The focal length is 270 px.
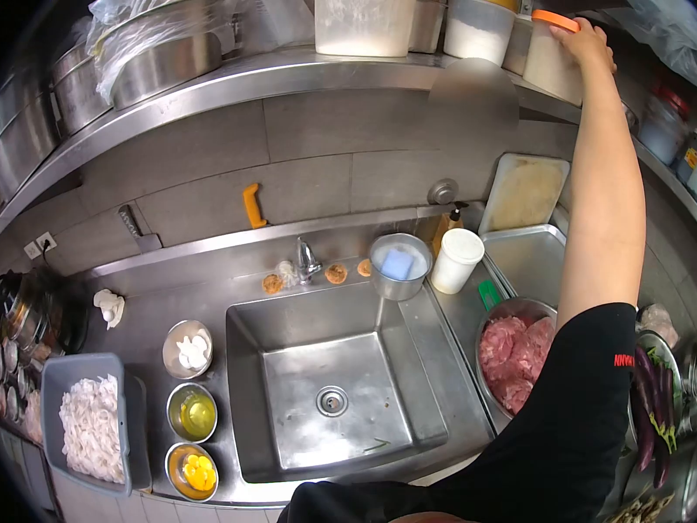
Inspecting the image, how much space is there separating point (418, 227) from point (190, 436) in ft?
2.92

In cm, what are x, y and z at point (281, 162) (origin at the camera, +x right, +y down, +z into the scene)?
(-16.5, -23.8, 60.1)

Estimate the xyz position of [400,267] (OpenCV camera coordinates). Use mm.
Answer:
(145, 17, 736)

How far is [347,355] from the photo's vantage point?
1.05m

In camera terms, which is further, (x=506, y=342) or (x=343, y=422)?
(x=343, y=422)

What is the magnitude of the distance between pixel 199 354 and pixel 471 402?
73.5cm

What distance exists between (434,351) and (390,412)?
0.39 metres

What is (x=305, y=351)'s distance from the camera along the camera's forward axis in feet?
3.52

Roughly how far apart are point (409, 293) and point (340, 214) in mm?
310

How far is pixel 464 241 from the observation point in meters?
0.66

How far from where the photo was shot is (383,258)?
0.76m

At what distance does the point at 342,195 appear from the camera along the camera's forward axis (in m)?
0.73

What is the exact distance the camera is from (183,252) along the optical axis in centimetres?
70.6

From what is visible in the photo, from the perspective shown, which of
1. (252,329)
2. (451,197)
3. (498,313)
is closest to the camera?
(498,313)

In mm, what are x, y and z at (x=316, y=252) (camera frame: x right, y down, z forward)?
(-101, -29, 854)

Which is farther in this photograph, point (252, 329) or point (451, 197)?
point (252, 329)

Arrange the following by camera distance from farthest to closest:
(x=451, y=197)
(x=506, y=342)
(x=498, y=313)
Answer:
(x=451, y=197)
(x=498, y=313)
(x=506, y=342)

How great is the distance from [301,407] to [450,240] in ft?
2.56

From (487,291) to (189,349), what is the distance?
88.9 centimetres

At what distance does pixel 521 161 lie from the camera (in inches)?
27.65

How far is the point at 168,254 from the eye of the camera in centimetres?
69.9

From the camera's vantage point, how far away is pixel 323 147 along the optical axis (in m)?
0.60

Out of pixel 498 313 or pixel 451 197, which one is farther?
pixel 451 197
